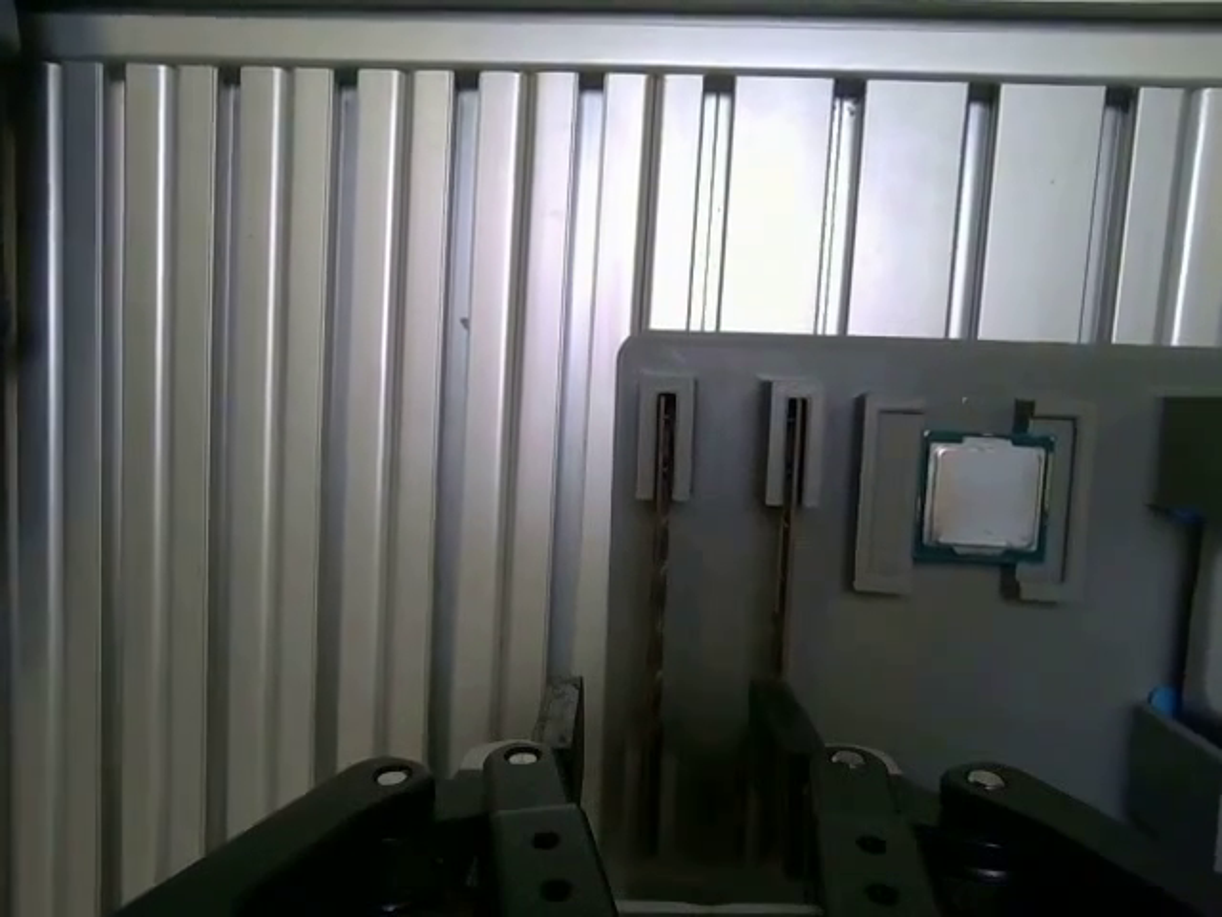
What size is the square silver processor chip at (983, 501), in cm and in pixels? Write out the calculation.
True size ≈ 3.4 cm
Endpoints: (980, 554), (988, 436)
Size in the image = √((988 - 980)² + (554 - 436)²) = 118 px
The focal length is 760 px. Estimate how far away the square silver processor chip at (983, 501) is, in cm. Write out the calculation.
Distance from the camera = focal length · true size / size in the image = 760 · 3.4 / 118 = 21.9 cm
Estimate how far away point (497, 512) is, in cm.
24.4
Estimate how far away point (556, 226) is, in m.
0.236
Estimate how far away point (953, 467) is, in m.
0.211
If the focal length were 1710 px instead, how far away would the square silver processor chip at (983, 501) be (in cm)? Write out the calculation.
Distance from the camera = focal length · true size / size in the image = 1710 · 3.4 / 118 = 49.3 cm
